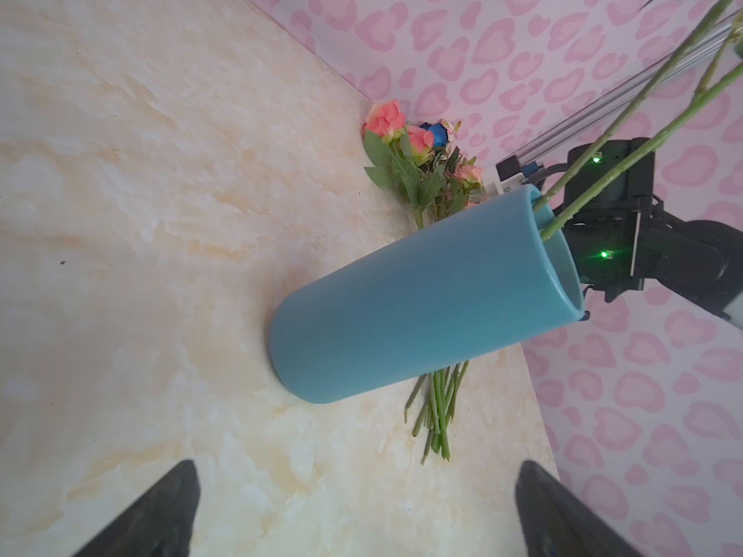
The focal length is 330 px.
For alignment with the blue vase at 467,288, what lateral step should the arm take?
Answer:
6.1 centimeters to the right
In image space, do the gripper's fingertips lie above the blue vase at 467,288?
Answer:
no
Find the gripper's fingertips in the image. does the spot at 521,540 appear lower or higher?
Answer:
lower
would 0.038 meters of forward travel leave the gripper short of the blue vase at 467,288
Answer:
yes
